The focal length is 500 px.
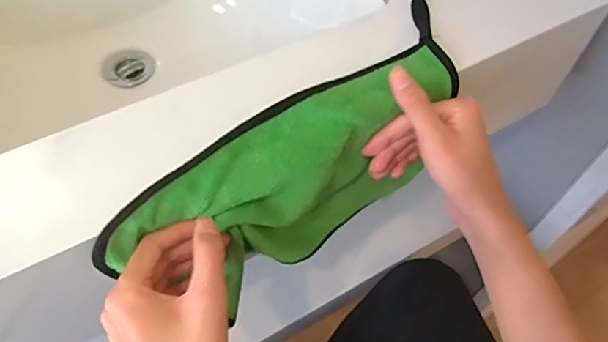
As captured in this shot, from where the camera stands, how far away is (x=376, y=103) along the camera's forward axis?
366 mm

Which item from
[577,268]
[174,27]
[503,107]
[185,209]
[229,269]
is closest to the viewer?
[185,209]

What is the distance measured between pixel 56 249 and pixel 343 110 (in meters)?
0.207

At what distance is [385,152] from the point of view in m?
0.388

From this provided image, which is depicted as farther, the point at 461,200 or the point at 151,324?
the point at 461,200

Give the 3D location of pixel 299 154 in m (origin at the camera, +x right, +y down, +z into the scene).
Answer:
(-0.003, -0.012, 0.347)

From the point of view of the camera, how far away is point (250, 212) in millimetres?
357

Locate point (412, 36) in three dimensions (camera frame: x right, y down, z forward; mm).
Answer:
(89, -110, 404)

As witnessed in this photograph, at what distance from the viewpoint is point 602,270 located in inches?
47.80

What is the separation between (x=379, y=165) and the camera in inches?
15.37

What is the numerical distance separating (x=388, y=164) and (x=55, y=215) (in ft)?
0.790

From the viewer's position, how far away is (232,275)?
1.277 feet

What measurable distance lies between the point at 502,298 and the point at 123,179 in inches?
11.28

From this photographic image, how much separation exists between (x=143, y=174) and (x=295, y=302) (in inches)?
18.31

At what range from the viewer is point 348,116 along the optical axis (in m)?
0.354

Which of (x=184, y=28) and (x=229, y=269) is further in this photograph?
(x=184, y=28)

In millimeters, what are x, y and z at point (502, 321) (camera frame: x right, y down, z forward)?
(150, 113, 372)

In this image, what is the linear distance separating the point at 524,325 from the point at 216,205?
0.784ft

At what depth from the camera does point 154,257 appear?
1.047 feet

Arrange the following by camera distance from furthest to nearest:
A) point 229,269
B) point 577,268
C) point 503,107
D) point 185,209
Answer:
1. point 577,268
2. point 503,107
3. point 229,269
4. point 185,209

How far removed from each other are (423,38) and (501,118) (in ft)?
0.647

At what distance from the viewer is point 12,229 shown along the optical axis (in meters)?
0.316

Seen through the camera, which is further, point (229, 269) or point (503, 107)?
point (503, 107)
